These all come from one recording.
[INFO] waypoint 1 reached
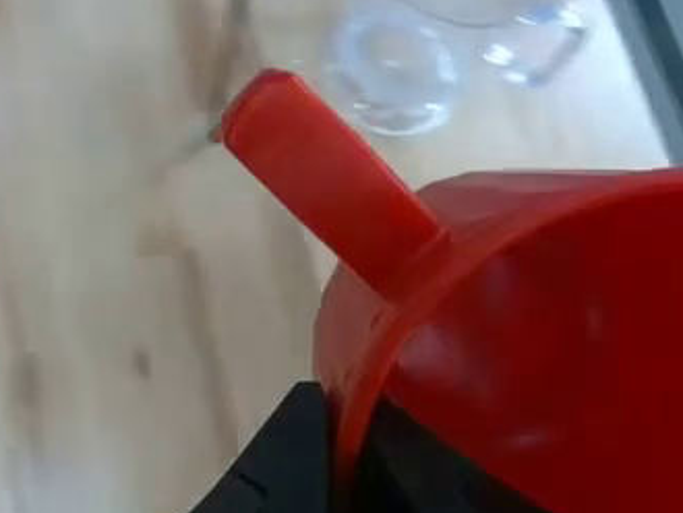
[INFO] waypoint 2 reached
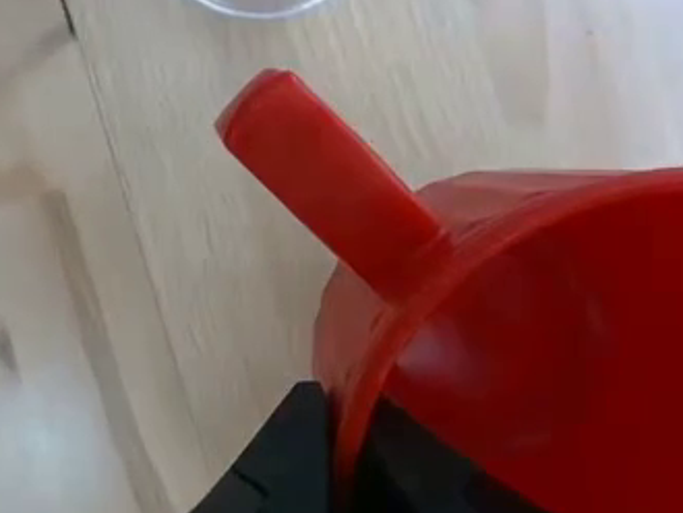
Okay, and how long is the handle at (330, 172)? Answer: 3.3 cm
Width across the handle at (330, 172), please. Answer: 1.4 cm
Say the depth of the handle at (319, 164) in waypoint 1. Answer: 9.3 cm
